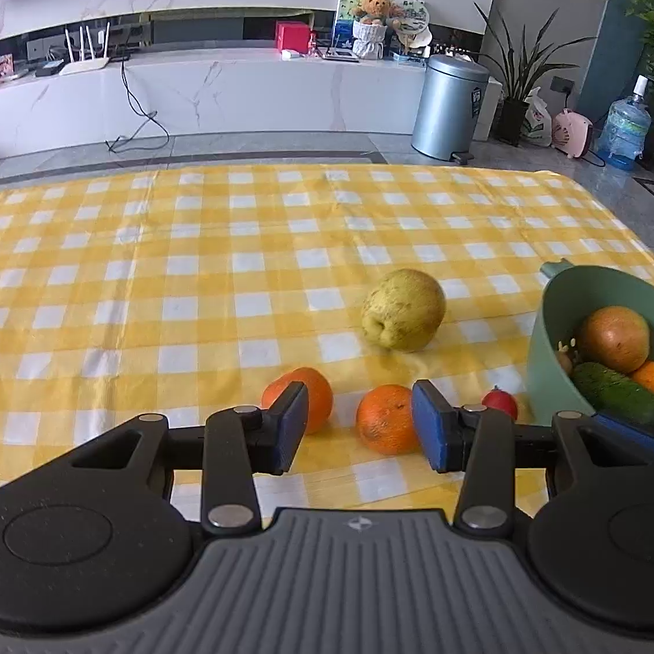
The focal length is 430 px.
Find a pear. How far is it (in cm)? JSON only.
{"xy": [403, 312], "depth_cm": 30.0}
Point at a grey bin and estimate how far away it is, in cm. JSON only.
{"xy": [455, 85], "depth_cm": 145.4}
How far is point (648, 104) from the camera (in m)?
2.044
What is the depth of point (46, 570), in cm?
3.8
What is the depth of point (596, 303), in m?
0.345
